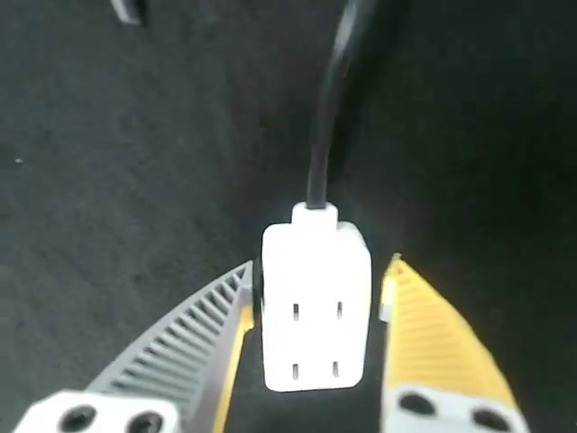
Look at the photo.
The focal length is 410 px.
Q: Guess how far the outlet socket near (316, 311) is from the lens. In cm, please.
A: 11.7 centimeters.
Q: Quick check: how far is the outlet socket near (316, 311) from point (110, 137), in cm?
A: 7.6 centimeters.
Q: Tell me the distance from the viewpoint to point (471, 119). In cm, please.
A: 11.1 centimeters.
Q: depth from camera for point (103, 385)
In cm, please.
A: 8.1 centimeters.
Q: Can you tell how far point (490, 353) is from the camera, in cm?
A: 15.1 centimeters.
